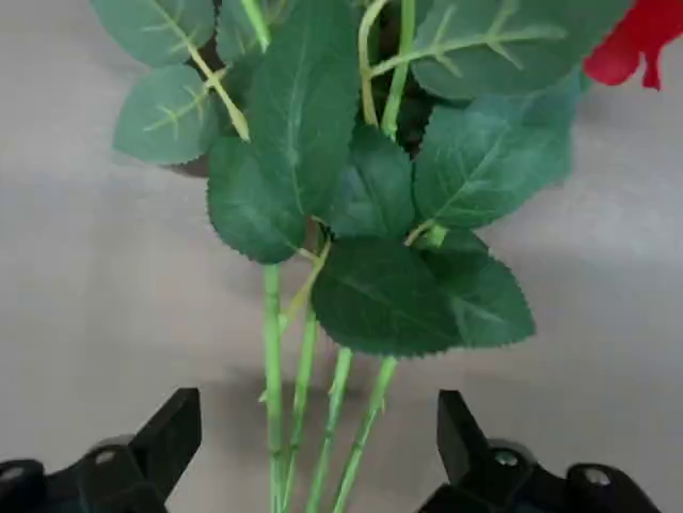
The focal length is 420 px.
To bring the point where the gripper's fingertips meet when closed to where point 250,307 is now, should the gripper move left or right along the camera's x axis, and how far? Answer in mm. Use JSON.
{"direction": "left", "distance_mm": 32}

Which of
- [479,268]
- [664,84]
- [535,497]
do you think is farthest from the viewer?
[664,84]

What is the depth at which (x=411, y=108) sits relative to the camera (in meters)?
0.137

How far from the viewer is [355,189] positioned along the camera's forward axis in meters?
0.122

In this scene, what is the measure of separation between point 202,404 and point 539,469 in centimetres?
13.9

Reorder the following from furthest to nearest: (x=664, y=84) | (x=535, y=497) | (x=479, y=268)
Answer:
(x=664, y=84), (x=479, y=268), (x=535, y=497)

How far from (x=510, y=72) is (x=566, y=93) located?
3.0 cm

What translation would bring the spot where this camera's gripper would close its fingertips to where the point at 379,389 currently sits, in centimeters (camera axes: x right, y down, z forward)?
(2.3, 0.2, 1.6)

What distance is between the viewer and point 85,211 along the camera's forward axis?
0.573 feet

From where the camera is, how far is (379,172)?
0.123 metres

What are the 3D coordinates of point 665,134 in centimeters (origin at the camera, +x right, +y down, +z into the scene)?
(13.3, -5.3, 17.0)

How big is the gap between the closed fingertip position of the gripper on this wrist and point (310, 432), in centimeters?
3.6

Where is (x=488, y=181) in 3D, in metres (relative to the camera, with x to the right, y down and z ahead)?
(0.043, -0.024, 0.124)

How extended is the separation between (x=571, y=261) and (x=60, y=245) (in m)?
0.219

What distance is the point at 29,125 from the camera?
0.562 ft

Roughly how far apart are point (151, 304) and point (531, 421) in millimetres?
175

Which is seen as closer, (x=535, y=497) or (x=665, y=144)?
(x=535, y=497)

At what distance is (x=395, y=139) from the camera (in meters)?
0.136

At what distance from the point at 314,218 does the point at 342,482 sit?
124 millimetres

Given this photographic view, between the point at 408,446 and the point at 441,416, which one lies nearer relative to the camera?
the point at 441,416

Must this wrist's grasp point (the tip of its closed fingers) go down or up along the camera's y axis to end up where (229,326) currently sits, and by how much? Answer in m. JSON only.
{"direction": "up", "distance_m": 0.023}

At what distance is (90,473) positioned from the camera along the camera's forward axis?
0.091 metres

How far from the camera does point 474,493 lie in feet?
0.268

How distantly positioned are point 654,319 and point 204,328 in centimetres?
19.5

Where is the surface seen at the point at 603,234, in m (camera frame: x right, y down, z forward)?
(0.110, -0.012, 0.174)

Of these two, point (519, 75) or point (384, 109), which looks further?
point (384, 109)

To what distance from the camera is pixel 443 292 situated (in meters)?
0.124
